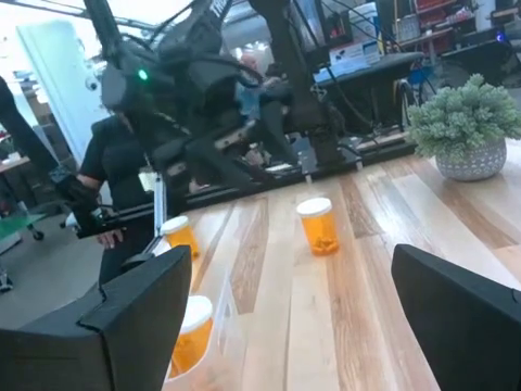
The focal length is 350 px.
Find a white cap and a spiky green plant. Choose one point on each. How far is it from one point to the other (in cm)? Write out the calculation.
White cap: pixel (315, 206), depth ≈ 45.3 cm
Spiky green plant: pixel (471, 115), depth ≈ 45.2 cm
Gap across the image ≈ 23.4 cm
Depth gap = 45.3 - 45.2 = 0.1 cm
Straight-line distance = √(gap across the image² + depth gap²) = √(23.4² + 0.1²) = 23.4 cm
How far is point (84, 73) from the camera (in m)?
3.934
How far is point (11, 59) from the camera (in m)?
4.004
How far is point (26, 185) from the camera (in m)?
3.640
